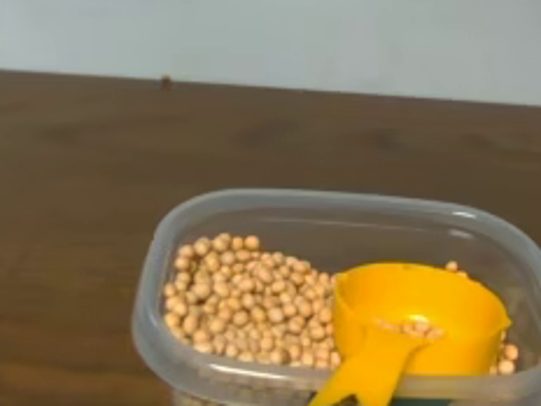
1. Judging by depth only, is the point at 197,171 nearer to the viewer than the point at 325,372? True or false?
false
2. Range to the point at 199,71 in centimeters? Reply in plain English.
In this image, the depth of the point at 199,71 is roughly 60.8 centimeters.
3. Which of these two is further from the camera: the point at 89,99, the point at 143,241? Reply in plain English.
Given the point at 89,99 and the point at 143,241, the farther one from the lens is the point at 89,99.
4. So how much further back is the point at 374,22 than the point at 94,302, then in centimeters? Reply in plain English.
How much farther the point at 374,22 is than the point at 94,302 from the camera: 21.7 centimeters.
5. Straight-line distance, the point at 199,71 to the point at 94,302 in centimeters? Reply in plain English.
The Euclidean distance from the point at 199,71 to the point at 94,302 measures 28.2 centimeters.
